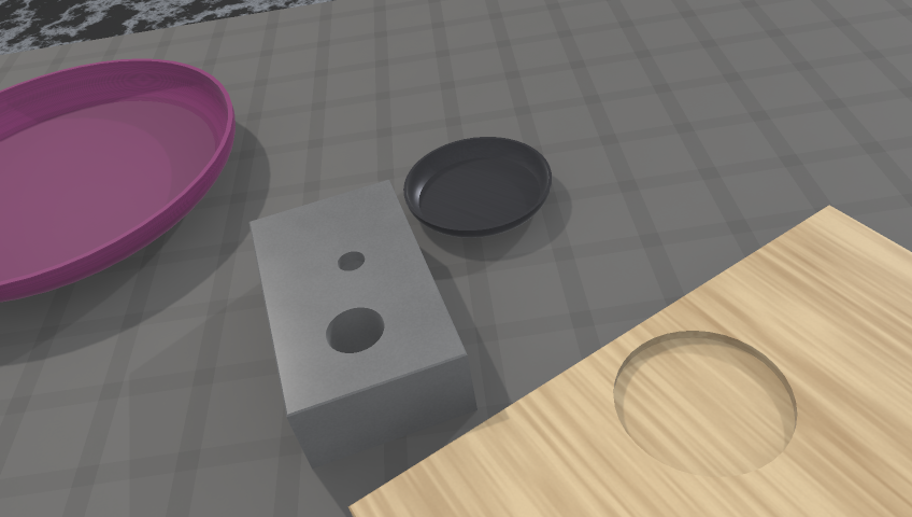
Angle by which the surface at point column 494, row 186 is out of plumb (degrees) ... 90
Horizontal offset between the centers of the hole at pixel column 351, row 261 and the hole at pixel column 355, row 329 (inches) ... 1.2
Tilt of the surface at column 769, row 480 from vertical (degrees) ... 90
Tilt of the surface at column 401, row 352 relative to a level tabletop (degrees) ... 0
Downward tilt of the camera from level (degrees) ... 44
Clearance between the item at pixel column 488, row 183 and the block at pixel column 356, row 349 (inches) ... 0.2
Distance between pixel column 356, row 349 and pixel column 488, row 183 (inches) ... 3.9
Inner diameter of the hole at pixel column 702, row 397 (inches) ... 1.9
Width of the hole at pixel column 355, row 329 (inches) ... 0.7
